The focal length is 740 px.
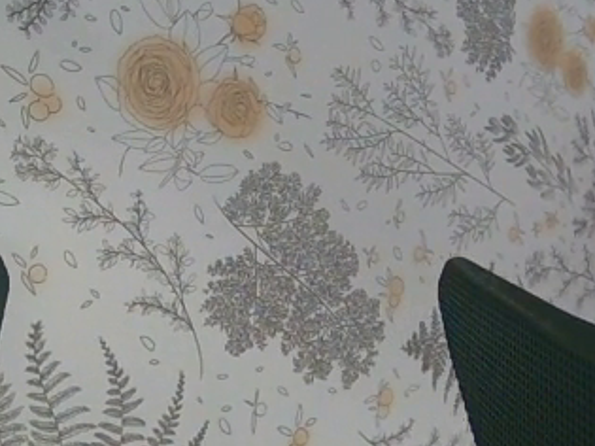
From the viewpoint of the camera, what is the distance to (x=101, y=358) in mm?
297

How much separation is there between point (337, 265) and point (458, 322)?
0.236 metres

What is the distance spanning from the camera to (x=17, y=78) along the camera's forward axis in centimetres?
26.6

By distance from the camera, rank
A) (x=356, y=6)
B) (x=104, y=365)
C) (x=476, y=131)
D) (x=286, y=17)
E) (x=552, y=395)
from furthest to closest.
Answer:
(x=476, y=131), (x=356, y=6), (x=286, y=17), (x=104, y=365), (x=552, y=395)

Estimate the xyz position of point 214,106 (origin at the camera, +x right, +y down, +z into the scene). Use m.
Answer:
(-0.037, -0.051, 0.324)

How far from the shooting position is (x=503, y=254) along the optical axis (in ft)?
1.544

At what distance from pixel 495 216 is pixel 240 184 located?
19.4 centimetres

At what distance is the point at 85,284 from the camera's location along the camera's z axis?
29.0 cm

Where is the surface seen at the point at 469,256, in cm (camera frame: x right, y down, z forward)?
(10.0, 1.9, 44.9)

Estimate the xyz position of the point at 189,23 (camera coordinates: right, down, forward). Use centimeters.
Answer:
(-4.6, -8.6, 31.3)

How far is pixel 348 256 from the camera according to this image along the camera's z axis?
384 millimetres

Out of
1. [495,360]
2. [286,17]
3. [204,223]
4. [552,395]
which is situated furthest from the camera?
[286,17]

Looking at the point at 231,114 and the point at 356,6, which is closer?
the point at 231,114

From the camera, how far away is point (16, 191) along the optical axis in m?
0.269

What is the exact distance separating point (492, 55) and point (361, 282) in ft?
0.543

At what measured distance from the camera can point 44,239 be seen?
27.8 centimetres

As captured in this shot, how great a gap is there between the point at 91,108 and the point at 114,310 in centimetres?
8.3

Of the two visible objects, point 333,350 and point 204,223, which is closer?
point 204,223

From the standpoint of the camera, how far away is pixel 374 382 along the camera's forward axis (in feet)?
1.323

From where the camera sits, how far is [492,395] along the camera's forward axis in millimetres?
127

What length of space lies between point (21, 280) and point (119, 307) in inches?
1.73

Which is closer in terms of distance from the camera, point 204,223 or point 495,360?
point 495,360
